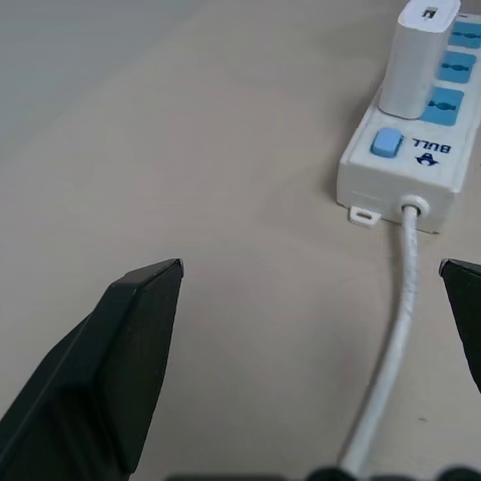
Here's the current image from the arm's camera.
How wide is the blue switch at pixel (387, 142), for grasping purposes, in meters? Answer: ~0.012 m
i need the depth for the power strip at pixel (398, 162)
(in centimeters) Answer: ~18.5 cm
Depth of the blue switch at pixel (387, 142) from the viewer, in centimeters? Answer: ~18.8 cm
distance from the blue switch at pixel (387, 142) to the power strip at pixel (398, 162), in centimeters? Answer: ~1.2 cm
